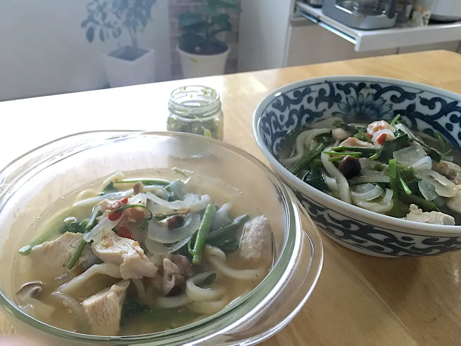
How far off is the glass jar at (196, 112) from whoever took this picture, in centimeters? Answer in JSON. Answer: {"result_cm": 72.0}
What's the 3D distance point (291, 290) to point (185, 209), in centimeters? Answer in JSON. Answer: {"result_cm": 15.6}
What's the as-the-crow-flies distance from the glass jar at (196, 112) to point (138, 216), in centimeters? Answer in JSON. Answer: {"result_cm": 17.2}
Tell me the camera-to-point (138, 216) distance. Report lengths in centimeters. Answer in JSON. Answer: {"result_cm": 59.9}
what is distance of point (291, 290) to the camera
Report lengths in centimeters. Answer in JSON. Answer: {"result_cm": 51.4}
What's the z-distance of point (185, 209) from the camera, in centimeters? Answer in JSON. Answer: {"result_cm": 62.0}
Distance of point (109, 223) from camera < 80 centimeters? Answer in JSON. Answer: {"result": true}
